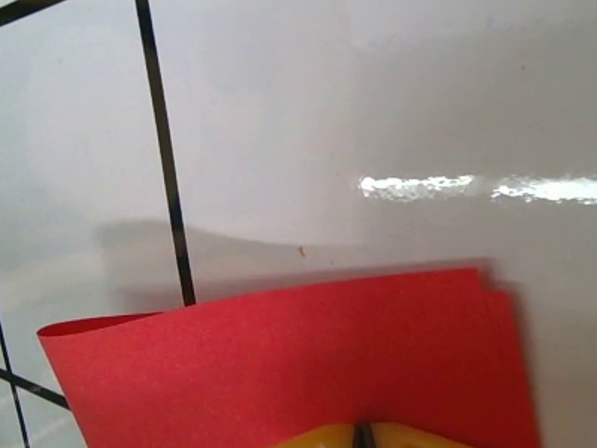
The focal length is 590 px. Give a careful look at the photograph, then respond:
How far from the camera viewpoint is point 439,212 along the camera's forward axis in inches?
2.95

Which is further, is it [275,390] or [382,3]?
[275,390]

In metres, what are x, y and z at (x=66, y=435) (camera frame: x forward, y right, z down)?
(0.172, -0.065, 0.060)

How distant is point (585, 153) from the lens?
61 millimetres

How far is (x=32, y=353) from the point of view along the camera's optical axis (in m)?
0.17

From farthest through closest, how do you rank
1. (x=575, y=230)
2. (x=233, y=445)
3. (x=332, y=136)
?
(x=233, y=445), (x=332, y=136), (x=575, y=230)

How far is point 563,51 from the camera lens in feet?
0.20

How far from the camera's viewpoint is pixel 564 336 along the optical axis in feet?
0.22

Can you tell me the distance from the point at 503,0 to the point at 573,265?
3.1 cm

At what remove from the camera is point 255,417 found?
104 mm

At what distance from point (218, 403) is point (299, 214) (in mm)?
41

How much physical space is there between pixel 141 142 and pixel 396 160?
5.8 cm

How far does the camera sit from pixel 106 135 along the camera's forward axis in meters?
0.12

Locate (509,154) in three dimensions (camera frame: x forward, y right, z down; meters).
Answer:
(0.067, 0.025, -0.008)

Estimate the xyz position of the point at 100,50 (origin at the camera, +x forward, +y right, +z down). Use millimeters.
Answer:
(119, -38, -34)

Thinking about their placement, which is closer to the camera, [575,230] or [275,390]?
[575,230]

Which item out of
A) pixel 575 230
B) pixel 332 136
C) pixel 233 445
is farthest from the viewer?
pixel 233 445

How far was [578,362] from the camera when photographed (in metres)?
0.07

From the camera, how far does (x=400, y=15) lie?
7.3cm

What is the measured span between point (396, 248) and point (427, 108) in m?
0.02

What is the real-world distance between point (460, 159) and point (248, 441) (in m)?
0.07

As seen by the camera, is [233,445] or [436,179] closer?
[436,179]
